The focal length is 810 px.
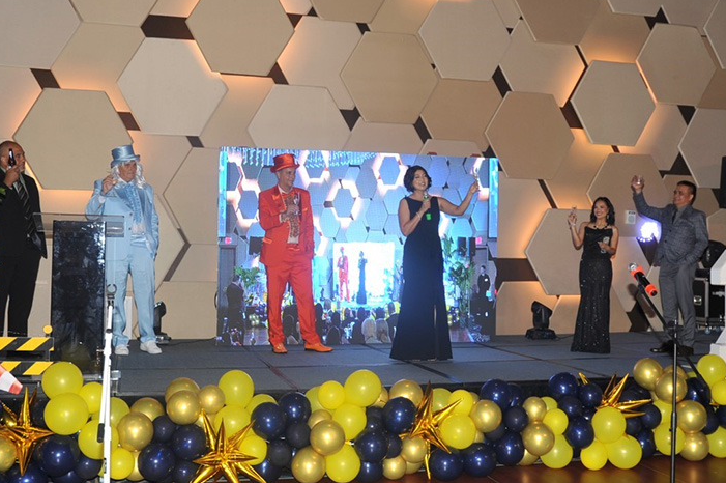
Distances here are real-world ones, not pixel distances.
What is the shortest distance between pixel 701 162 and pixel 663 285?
200 cm

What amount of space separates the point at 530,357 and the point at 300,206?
191 cm

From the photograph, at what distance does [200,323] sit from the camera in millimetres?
6481

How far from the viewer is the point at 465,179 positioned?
21.0 feet

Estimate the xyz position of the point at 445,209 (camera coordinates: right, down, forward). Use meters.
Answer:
(0.57, -0.22, 5.61)

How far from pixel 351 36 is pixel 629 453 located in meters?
4.26

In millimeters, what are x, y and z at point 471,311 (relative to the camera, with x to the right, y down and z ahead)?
(850, 546, 6348)

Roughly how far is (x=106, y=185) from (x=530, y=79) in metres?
3.84

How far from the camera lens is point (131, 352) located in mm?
5577

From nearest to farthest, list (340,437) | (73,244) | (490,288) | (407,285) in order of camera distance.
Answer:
1. (340,437)
2. (73,244)
3. (407,285)
4. (490,288)

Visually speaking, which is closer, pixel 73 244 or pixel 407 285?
pixel 73 244

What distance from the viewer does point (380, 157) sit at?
6.35 metres

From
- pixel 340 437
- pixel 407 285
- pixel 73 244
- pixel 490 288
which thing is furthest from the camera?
pixel 490 288

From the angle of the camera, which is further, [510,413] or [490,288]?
[490,288]

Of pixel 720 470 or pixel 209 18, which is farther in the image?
pixel 209 18

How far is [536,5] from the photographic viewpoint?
715 cm

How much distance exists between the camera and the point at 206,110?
6.45m

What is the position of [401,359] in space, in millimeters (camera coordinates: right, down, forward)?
(253, 774, 5374)

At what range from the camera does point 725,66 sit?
7670 millimetres

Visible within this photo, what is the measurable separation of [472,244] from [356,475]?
3262 mm

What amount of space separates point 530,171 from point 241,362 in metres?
3.30

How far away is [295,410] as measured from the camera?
341cm

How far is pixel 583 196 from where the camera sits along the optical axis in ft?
24.1
